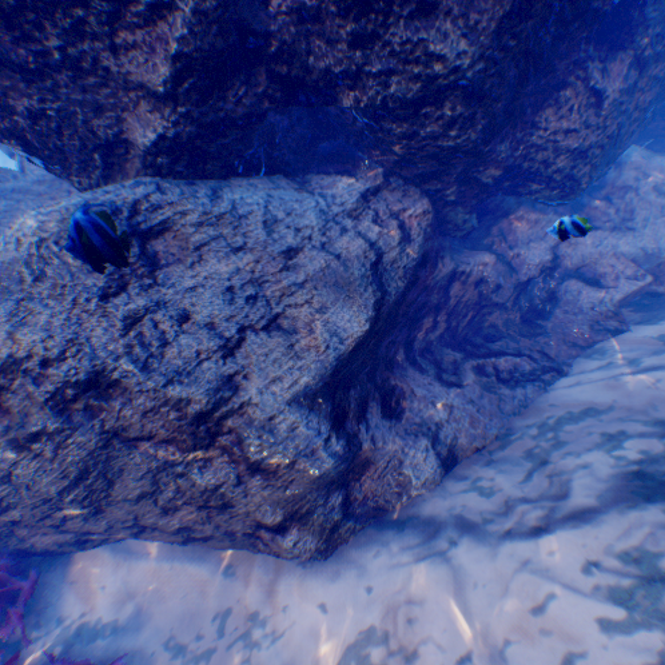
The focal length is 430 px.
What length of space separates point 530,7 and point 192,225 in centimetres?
336

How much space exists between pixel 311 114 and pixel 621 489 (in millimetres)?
4642

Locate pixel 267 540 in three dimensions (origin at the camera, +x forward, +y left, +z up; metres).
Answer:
(4.45, 0.63, -2.06)

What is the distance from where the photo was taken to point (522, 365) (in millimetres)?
5519

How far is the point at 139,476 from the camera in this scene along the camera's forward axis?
13.2 feet

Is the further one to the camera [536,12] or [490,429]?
[490,429]

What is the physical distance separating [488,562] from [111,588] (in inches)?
161

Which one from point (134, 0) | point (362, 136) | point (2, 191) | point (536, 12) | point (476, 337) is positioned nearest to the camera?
point (134, 0)

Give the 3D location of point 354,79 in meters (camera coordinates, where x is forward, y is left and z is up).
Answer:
(3.50, -0.19, 2.15)

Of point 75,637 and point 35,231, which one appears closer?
point 35,231

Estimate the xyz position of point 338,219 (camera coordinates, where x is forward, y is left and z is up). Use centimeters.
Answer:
(440, -7, 118)

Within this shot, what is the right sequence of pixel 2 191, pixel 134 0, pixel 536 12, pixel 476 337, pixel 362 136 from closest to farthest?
pixel 134 0 → pixel 536 12 → pixel 362 136 → pixel 2 191 → pixel 476 337

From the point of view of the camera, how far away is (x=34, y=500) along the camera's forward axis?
13.3 feet

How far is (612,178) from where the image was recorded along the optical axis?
713 centimetres

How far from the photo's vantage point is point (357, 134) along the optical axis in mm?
4575

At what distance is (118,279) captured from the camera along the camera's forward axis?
11.4 feet

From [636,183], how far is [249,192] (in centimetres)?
687

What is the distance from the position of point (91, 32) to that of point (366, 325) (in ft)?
9.95

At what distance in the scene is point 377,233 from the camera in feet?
14.7

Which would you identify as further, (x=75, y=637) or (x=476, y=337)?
(x=476, y=337)

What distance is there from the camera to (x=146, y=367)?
3585 millimetres

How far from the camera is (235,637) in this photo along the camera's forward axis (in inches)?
164

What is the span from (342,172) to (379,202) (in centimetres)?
72
